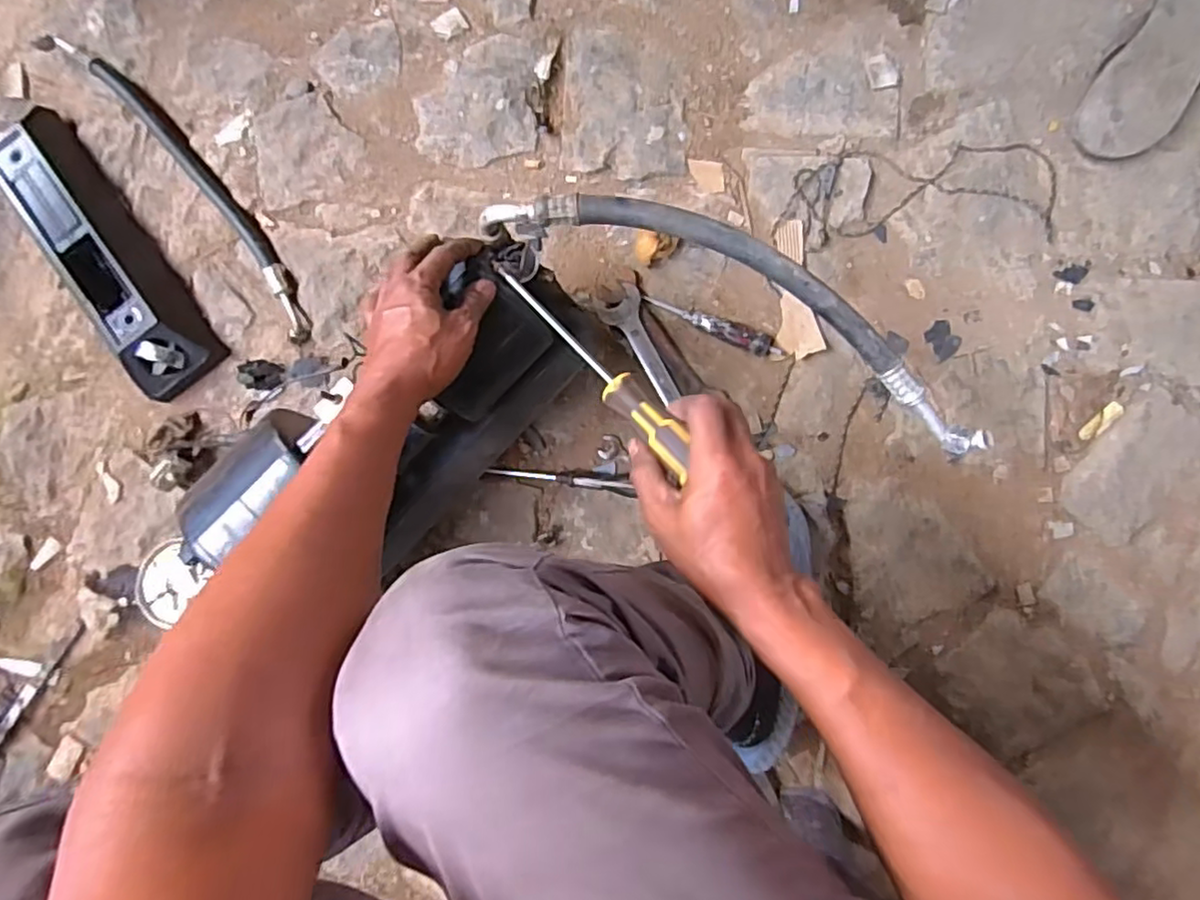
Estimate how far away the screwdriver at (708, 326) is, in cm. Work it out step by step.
Edges: (644, 298), (785, 354)
True size across the view: about 18.4 cm
Apparent size = sqrt((785 - 644)^2 + (354 - 298)^2) = 152 px
Focal length: about 650 px
Depth = focal length * true size / apparent size = 650 * 18.4 / 152 = 78.7 cm
